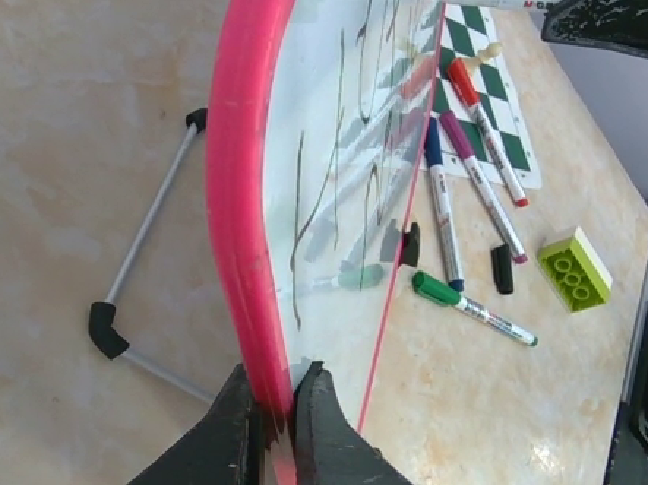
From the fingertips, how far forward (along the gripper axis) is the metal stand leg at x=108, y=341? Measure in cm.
About 8.6 cm.
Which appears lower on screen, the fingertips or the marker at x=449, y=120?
The fingertips.
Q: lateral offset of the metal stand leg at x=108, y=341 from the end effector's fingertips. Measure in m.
0.074 m to the left.
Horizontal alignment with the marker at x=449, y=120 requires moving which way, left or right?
Right.
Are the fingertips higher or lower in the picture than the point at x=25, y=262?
Lower.
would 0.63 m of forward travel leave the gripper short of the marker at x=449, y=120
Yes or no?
No.
